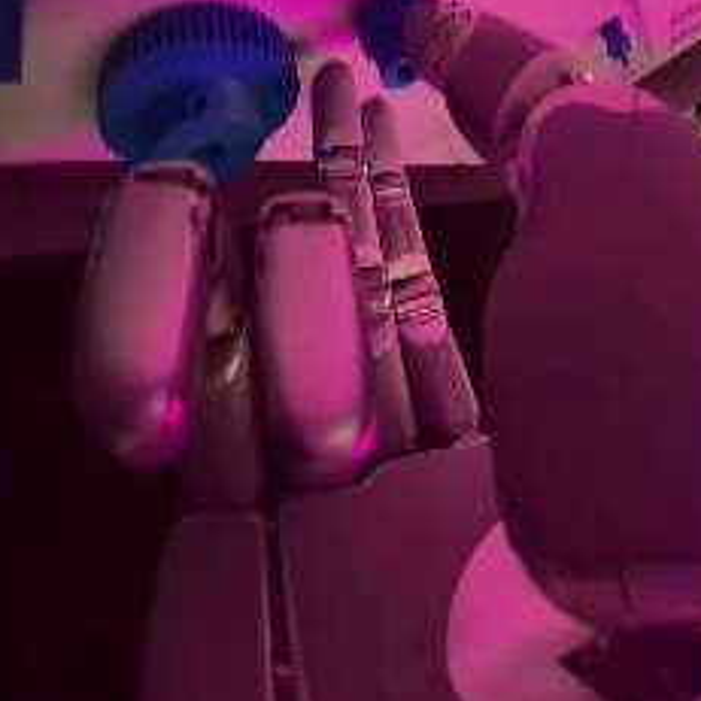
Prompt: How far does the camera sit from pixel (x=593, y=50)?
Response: 17 centimetres

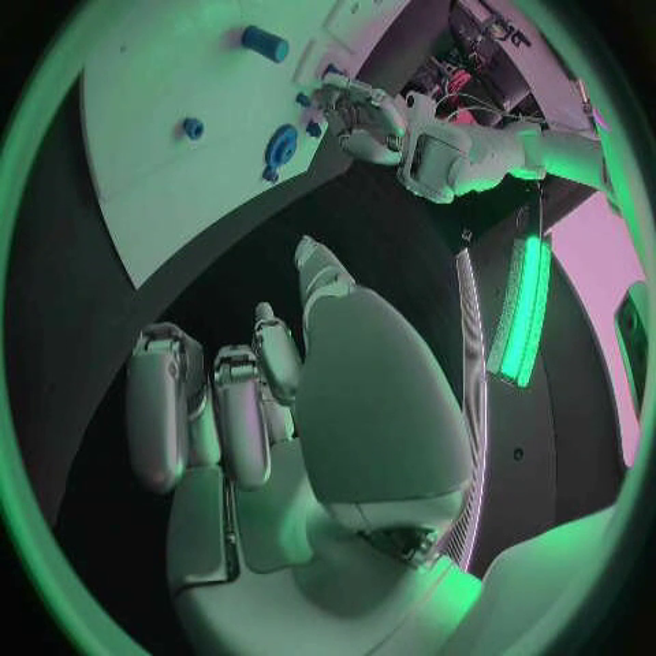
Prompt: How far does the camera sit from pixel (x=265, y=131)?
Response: 18 centimetres

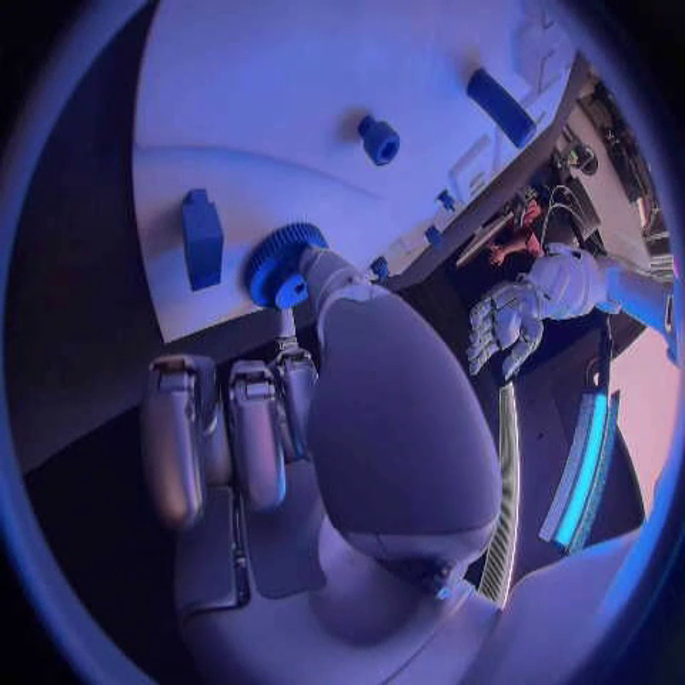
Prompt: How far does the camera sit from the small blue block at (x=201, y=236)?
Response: 5 centimetres

